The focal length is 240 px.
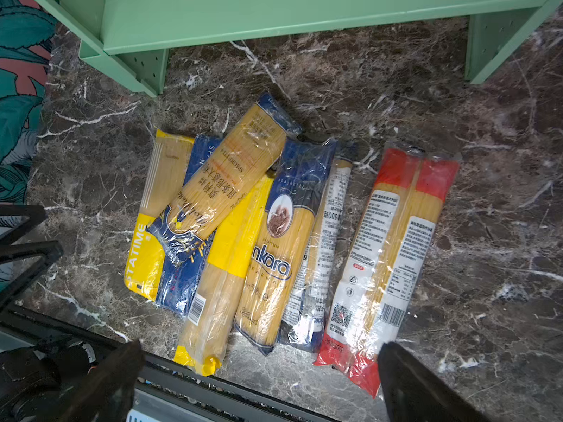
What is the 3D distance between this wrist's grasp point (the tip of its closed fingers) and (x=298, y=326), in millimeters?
238

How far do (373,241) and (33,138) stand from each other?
801 millimetres

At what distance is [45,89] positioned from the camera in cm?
50.9

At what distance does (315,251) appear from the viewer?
31.9 cm

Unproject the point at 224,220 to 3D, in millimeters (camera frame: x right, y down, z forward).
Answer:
(-88, 14, 355)

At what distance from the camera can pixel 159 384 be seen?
0.376 metres

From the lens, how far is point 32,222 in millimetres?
231

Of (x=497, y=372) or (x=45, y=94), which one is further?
(x=45, y=94)

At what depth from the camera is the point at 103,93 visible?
1.545 ft

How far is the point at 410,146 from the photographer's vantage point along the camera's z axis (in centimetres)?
32.5

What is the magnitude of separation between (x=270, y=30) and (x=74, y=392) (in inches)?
12.49

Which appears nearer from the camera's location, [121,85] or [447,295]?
[447,295]

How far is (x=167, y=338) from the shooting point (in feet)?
1.255

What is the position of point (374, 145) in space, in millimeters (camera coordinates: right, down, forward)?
(131, -86, 355)

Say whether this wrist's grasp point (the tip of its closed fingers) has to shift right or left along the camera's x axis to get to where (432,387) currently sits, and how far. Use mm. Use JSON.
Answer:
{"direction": "right", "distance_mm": 52}

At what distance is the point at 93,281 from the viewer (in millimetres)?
424

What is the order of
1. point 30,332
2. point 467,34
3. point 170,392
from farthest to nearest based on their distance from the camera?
point 30,332 > point 170,392 > point 467,34

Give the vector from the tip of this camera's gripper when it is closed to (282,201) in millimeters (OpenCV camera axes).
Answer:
(10, -64, 225)

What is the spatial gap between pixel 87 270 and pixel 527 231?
2.273 feet

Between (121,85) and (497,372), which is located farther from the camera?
(121,85)

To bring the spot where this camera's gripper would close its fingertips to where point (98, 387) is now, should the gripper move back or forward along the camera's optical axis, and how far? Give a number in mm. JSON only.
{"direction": "back", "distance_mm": 29}

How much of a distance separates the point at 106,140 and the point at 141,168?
11.1 cm

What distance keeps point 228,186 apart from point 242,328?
0.188 meters

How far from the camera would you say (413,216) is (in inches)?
11.87

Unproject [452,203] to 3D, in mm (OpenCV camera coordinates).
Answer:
(218, -9, 329)

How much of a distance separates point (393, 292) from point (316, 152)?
183 mm

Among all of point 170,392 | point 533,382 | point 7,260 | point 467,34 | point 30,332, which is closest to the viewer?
point 7,260
